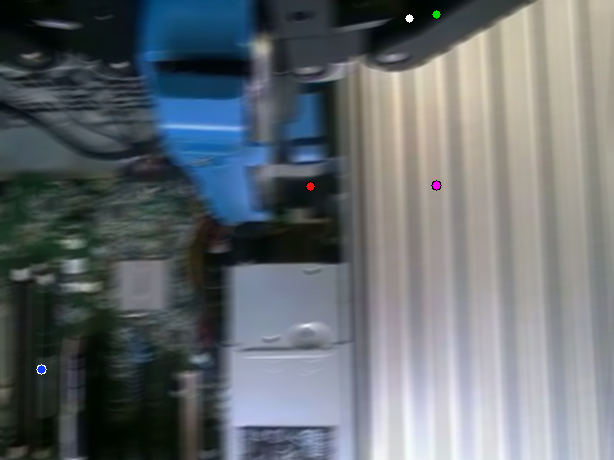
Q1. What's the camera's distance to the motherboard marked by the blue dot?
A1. Approx. 38.9 centimetres

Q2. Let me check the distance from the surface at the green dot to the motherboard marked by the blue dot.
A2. Approx. 41.0 centimetres

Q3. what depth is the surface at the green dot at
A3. Approx. 9.6 centimetres

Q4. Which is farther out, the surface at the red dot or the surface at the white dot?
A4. The surface at the red dot

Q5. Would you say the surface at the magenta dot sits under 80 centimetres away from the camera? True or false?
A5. True

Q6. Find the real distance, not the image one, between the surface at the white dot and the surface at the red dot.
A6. Approx. 19.6 centimetres

